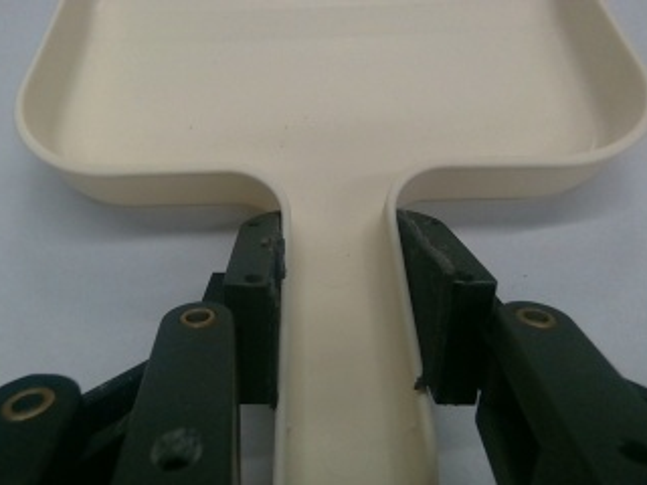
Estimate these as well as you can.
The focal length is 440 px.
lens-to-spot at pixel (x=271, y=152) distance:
0.121 m.
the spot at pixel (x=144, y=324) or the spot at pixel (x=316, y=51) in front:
The spot at pixel (x=144, y=324).
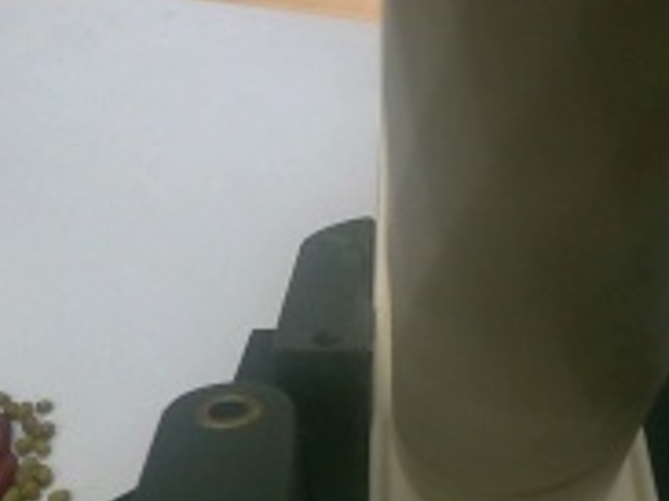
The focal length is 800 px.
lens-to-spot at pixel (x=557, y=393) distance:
0.064 m.
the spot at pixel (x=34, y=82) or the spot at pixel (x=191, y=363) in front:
The spot at pixel (x=191, y=363).
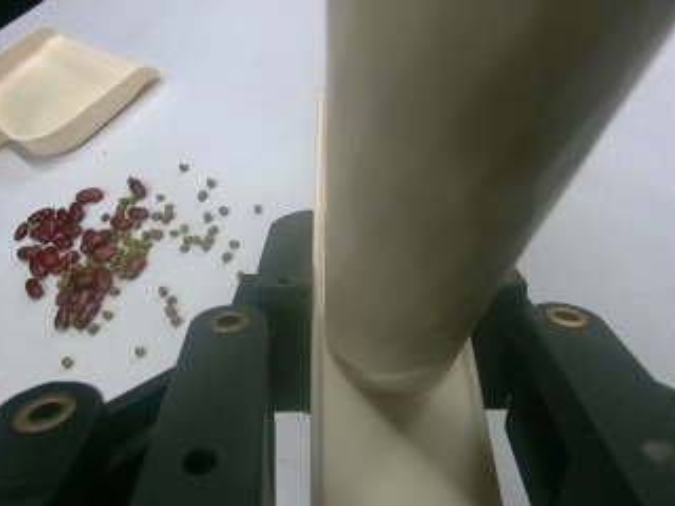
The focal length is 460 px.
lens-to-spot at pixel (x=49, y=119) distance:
0.345 m.
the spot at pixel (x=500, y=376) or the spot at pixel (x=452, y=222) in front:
The spot at pixel (x=452, y=222).
